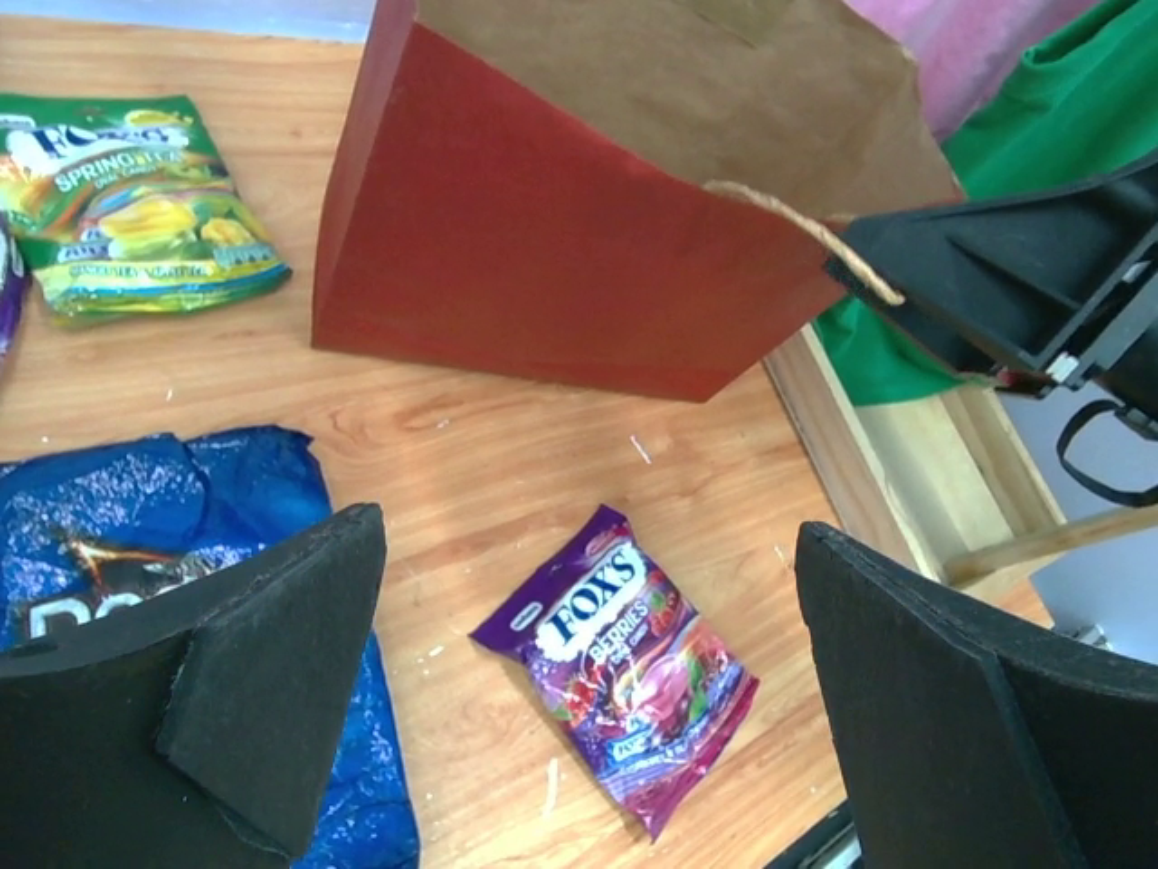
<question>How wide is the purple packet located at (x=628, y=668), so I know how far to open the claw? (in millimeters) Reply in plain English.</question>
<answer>The purple packet located at (x=628, y=668) is approximately 172 millimeters in width.</answer>
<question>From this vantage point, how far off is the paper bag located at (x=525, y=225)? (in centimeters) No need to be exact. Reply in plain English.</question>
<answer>The depth of the paper bag located at (x=525, y=225) is 35 centimeters.</answer>
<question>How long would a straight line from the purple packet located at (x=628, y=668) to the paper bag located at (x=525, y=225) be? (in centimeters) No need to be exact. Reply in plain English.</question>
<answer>From the purple packet located at (x=628, y=668) to the paper bag located at (x=525, y=225) it is 27 centimeters.</answer>
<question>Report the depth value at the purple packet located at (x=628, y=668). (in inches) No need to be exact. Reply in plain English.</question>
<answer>Measured from the camera, the purple packet located at (x=628, y=668) is 18 inches away.</answer>
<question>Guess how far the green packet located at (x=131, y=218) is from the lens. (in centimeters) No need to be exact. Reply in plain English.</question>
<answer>The camera sees the green packet located at (x=131, y=218) at a depth of 41 centimeters.</answer>
